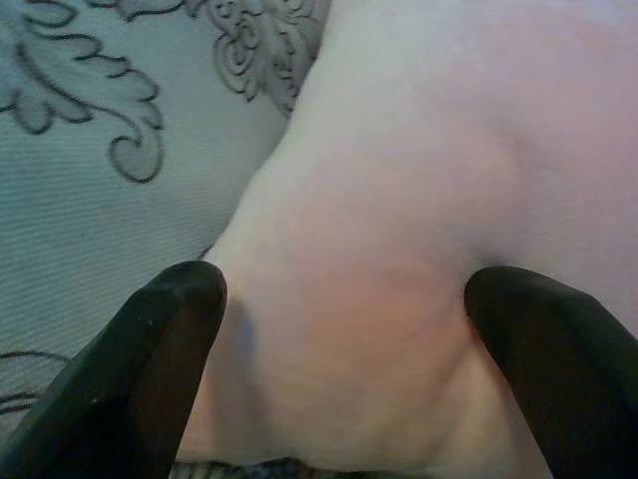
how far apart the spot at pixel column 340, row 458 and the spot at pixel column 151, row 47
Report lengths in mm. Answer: 173
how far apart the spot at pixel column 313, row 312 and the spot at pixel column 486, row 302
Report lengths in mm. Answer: 42
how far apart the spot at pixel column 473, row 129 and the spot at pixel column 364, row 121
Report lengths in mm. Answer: 30
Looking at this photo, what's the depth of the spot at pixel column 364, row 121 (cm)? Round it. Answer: 12
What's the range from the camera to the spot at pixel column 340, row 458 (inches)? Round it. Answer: 4
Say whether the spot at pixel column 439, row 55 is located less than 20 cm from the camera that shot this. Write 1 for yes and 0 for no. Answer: 1
